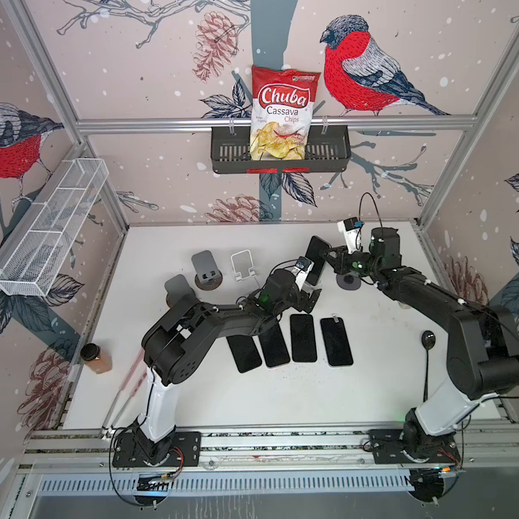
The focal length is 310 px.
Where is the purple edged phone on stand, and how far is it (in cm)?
(275, 352), 90.2 cm
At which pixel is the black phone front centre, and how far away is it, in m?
(334, 334), 0.976 m
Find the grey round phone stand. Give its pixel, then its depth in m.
(350, 284), 1.058 m
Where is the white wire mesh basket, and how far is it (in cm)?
(30, 266), 71.5 cm
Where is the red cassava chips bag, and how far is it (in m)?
(279, 131), 0.880 m
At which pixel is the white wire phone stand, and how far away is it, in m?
(242, 262), 0.997 m
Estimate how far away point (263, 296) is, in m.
0.759
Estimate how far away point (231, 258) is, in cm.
98.1
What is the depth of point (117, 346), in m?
0.921
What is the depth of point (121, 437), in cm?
75.8
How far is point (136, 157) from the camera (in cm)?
106.3
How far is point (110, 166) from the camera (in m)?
1.083
